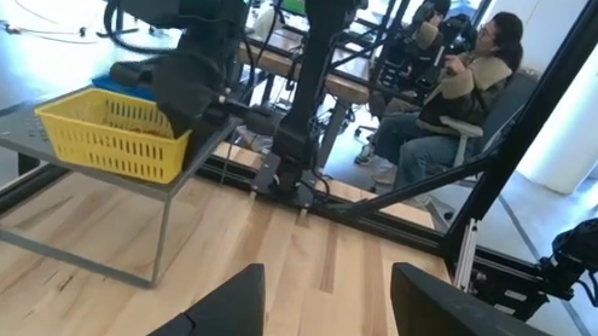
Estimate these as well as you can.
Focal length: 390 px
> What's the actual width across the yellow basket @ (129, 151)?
around 0.148 meters
